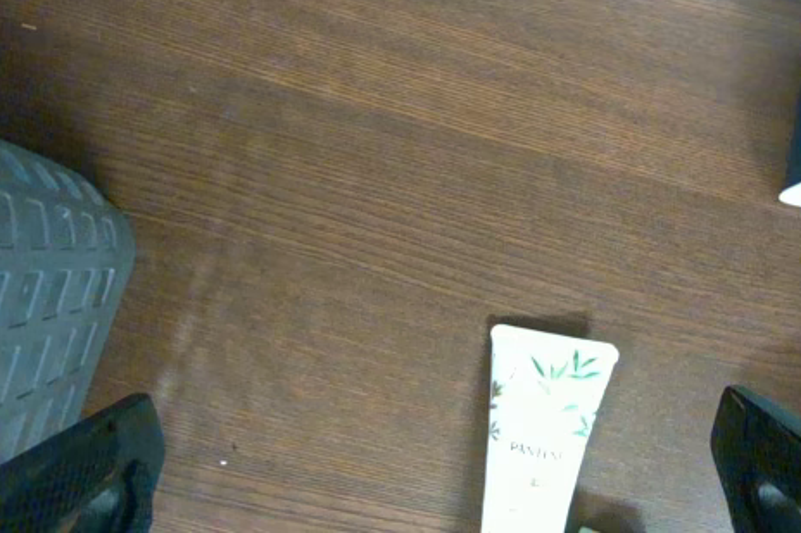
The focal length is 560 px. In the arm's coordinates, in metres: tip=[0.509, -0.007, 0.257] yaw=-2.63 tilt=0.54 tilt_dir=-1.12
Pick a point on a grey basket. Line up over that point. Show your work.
Grey basket: at (9, 237)
Spot straight below the gripper: (425, 312)
Error right in the picture ≈ -0.162 m
Error up in the picture ≈ 0.037 m
Picture right, in the arm's axes = (cos(yaw), sin(yaw)) = (cos(-2.63), sin(-2.63)) = (-0.872, -0.490)
Picture up, in the arm's axes = (-sin(yaw), cos(yaw)) = (0.490, -0.872)
Move = error right × picture right + error up × picture up = -0.162 × (-0.872, -0.490) + 0.037 × (0.490, -0.872) = (0.159, 0.047) m
New position = tip + move = (0.509, -0.007) + (0.159, 0.047) = (0.668, 0.040) m
Distance to move = √(0.159² + 0.047²) = 0.166 m
Lined up before moving (within 0.02 m)? 0.166 ≥ 0.02, so no
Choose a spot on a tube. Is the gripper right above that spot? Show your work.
Tube: at (549, 368)
Spot straight below the gripper: (425, 312)
Error right in the picture ≈ 0.076 m
Error up in the picture ≈ -0.031 m
Picture right, in the arm's axes = (cos(yaw), sin(yaw)) = (cos(-2.63), sin(-2.63)) = (-0.872, -0.490)
Picture up, in the arm's axes = (-sin(yaw), cos(yaw)) = (0.490, -0.872)
Move = error right × picture right + error up × picture up = 0.076 × (-0.872, -0.490) + (-0.031) × (0.490, -0.872) = (-0.081, -0.010) m
New position = tip + move = (0.509, -0.007) + (-0.081, -0.010) = (0.428, -0.017) m
Distance to move = √((-0.081)² + (-0.010)²) = 0.082 m
Lined up (within 0.02 m)? 0.082 ≥ 0.02, so no
